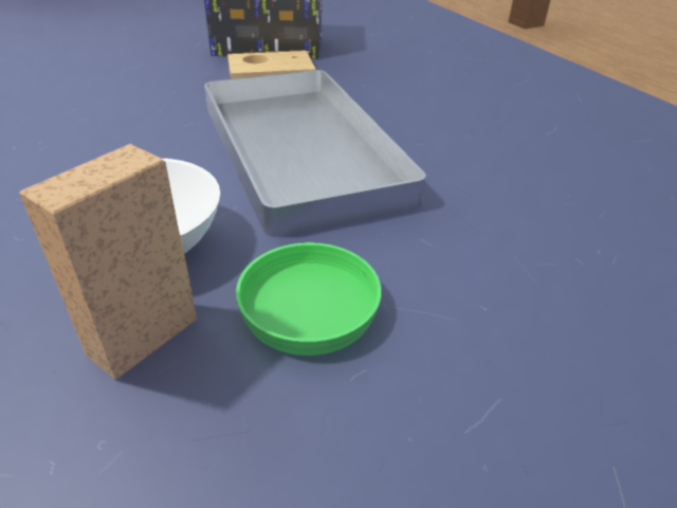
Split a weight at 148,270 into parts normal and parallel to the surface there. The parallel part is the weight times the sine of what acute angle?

Approx. 90 deg.

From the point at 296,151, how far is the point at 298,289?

Approx. 6.6 in.

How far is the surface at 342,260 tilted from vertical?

Approx. 13 deg.

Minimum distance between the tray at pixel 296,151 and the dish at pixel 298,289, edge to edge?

Approx. 1.1 in.

